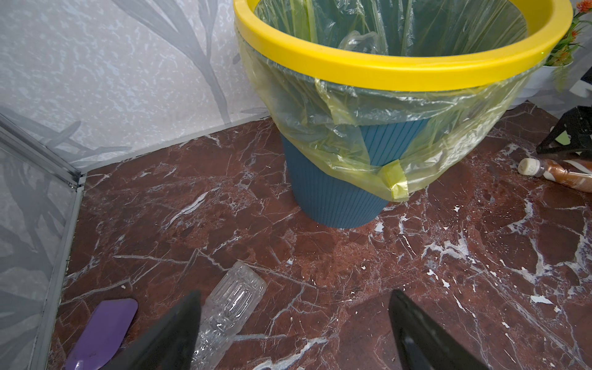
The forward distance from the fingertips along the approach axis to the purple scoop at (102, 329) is 0.114 metres.
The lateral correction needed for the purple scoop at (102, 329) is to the left.
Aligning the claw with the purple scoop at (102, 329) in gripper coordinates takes 0.276 metres to the left and 0.221 metres down.
